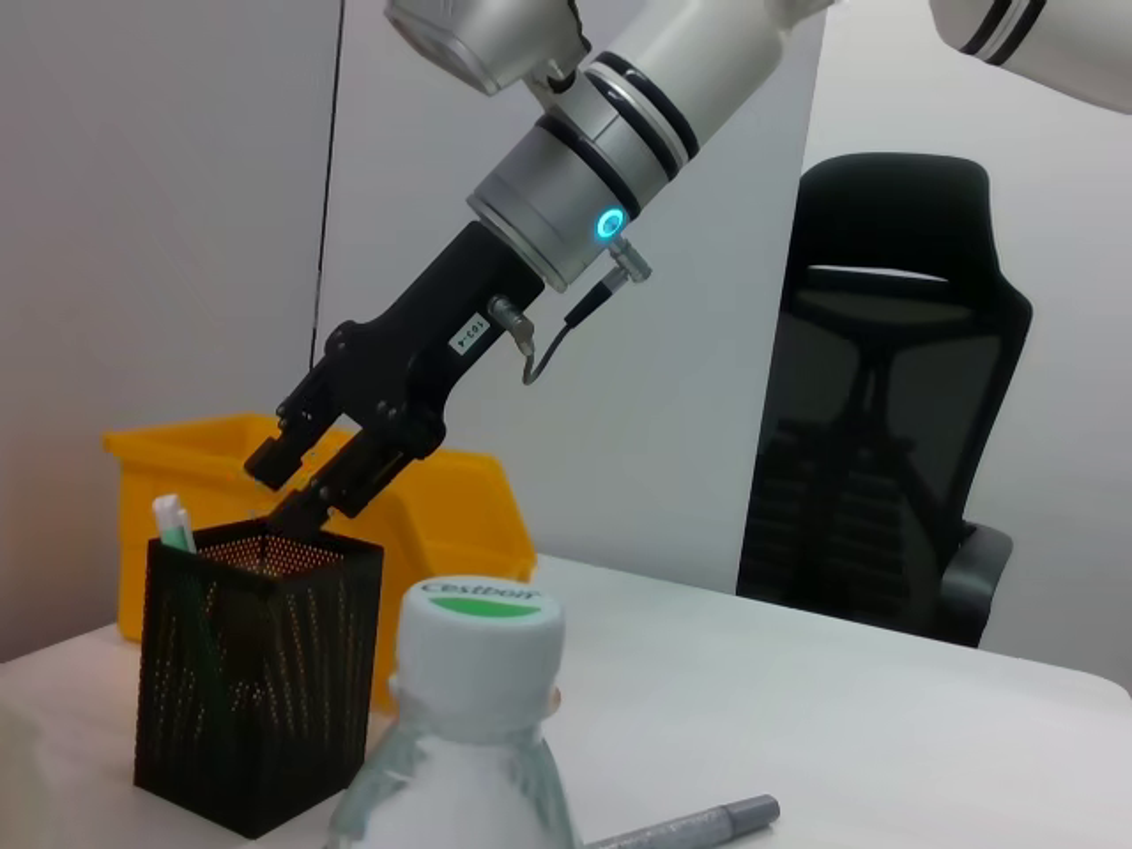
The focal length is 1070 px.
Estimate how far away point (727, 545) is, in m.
0.911
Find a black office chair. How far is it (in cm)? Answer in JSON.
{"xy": [885, 391], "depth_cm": 175.9}
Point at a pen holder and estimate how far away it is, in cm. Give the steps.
Location: (257, 692)
Opposite edges: (141, 671), (370, 686)
Span in the image = sqrt((370 - 141)^2 + (686 - 671)^2) = 229 px
Actual span: about 9.6 cm
Distance = focal length * actual span / span in the image = 1070 * 9.6 / 229 = 44.9 cm
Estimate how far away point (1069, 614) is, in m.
2.289
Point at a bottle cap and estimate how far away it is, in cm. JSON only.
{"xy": [474, 619], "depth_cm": 19.2}
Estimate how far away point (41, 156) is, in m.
0.632
